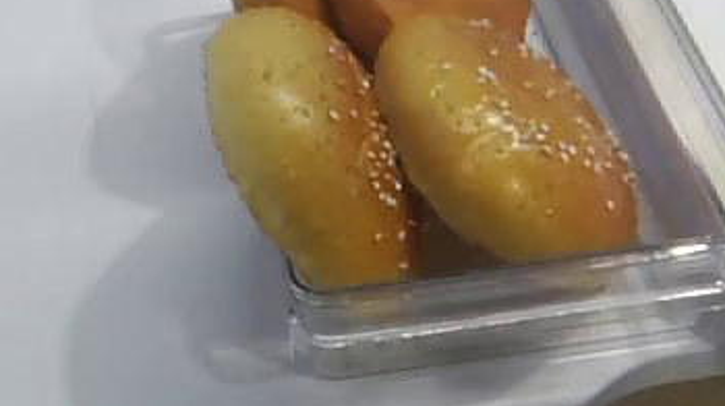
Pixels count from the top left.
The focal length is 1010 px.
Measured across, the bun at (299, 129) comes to 4.1 centimetres.
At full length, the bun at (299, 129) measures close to 7.6 centimetres.
